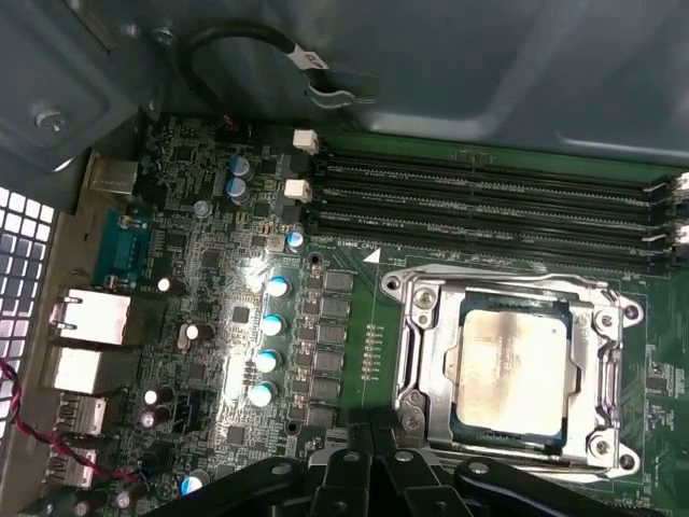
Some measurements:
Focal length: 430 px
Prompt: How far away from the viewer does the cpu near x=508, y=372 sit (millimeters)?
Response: around 159 mm

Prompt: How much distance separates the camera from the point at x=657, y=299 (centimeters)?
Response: around 17.0 cm

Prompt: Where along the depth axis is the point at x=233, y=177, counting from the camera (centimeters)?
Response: around 18.2 cm

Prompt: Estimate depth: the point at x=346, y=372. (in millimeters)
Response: around 169 mm

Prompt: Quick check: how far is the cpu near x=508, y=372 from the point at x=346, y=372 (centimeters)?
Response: around 6.2 cm

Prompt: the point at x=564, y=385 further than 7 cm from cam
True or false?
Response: true

